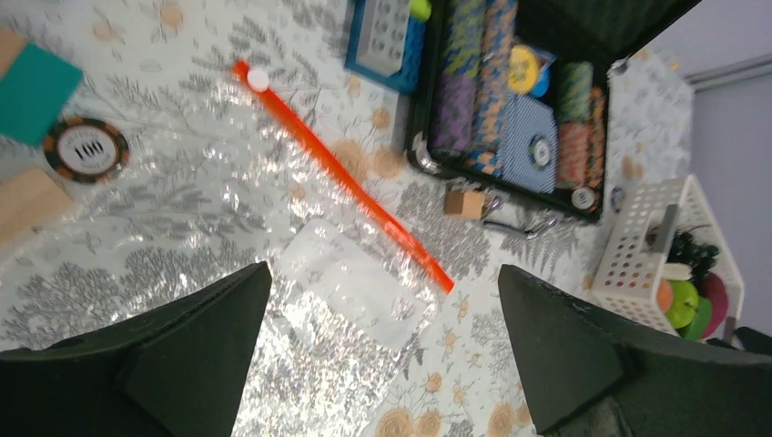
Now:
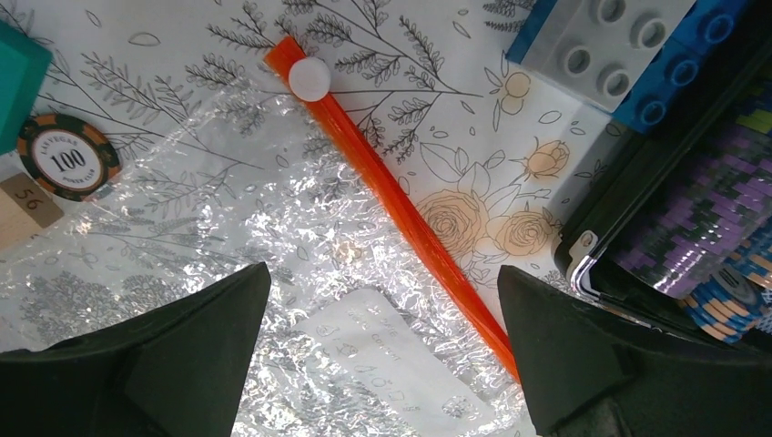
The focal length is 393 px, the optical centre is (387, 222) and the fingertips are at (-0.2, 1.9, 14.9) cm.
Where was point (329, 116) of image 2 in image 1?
[271, 100]
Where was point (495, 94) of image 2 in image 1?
[345, 87]
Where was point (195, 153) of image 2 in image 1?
[185, 137]
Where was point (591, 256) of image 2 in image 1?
[423, 140]
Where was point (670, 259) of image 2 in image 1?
[452, 131]
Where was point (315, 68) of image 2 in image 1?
[259, 74]
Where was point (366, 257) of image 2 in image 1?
[308, 194]
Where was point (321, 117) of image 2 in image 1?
[266, 103]
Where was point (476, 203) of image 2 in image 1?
[357, 147]
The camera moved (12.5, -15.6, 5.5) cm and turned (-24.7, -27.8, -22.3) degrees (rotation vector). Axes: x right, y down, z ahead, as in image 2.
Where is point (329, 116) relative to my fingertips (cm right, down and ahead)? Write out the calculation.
Same point in image 1: (271, 100)
Lens distortion: small
Corrected for the turn = (271, 100) rotated by (24.7, 27.8, 22.3) degrees = (573, -139)
Shift in y = -139 - 116 = -255 px
Pixels from centre = -139 - 222 = -361 px
Depth = (focal length * move down - pixels from centre * move ahead) / shift = (393 * (-15.6) - (-361) * 5.5) / (-255) = (-6130.8 - (-1985.5)) / (-255) = -4145.3 / (-255) = 16.3 cm
Right of the camera = (x - centre x) * depth / focal length = (329 - 387) * 16.3 / 393 = -2.4 cm
Down from the camera = (y - centre y) * depth / focal length = (116 - 222) * 16.3 / 393 = -4.4 cm
From the fingertips = (right, down, depth) - fingertips = (-2.4, -4.4, 16.3) - (-0.2, 1.9, 14.9) = (-2.2, -6.3, 1.4) cm
Between the fingers? no
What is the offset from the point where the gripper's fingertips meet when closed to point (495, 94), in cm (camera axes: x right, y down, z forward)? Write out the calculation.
Same point in image 1: (345, 87)
Lens distortion: small
Corrected for the turn = (345, 87) rotated by (24.7, 27.8, 22.3) degrees = (691, -151)
Shift in y = -151 - 94 = -245 px
Pixels from centre = -151 - 222 = -373 px
Depth = (focal length * move down - pixels from centre * move ahead) / shift = (393 * (-15.6) - (-373) * 5.5) / (-245) = (-6130.8 - (-2051.5)) / (-245) = -4079.3 / (-245) = 16.7 cm
Right of the camera = (x - centre x) * depth / focal length = (495 - 387) * 16.7 / 393 = 4.6 cm
Down from the camera = (y - centre y) * depth / focal length = (94 - 222) * 16.7 / 393 = -5.4 cm
From the fingertips = (right, down, depth) - fingertips = (4.6, -5.4, 16.7) - (-0.2, 1.9, 14.9) = (4.8, -7.3, 1.8) cm
Between the fingers? no
